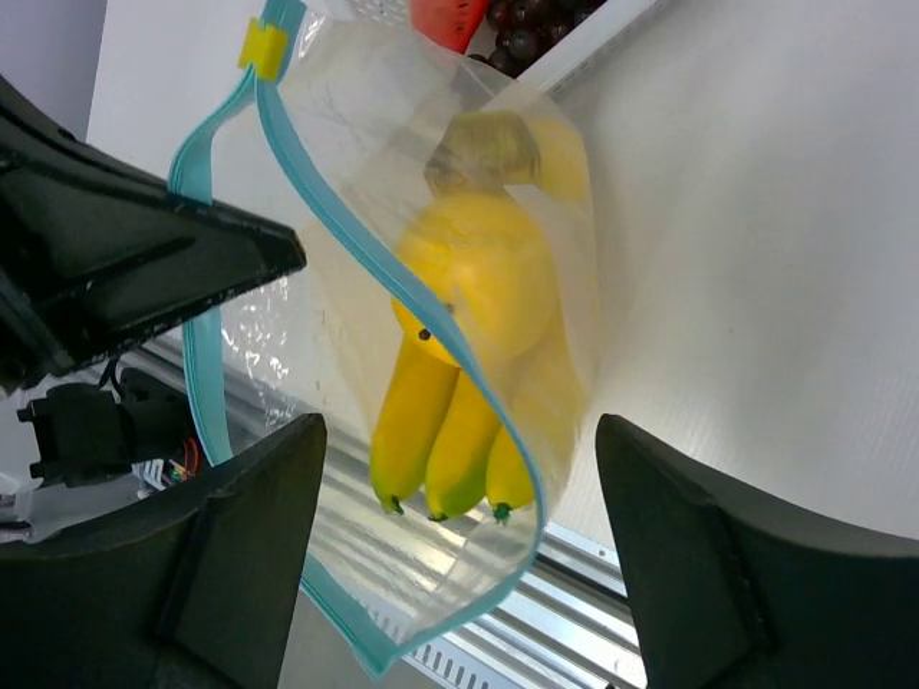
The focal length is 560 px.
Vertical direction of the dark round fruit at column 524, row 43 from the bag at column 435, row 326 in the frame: up
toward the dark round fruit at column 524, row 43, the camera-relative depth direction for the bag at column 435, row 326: farther
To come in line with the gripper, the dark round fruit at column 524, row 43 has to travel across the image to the left.
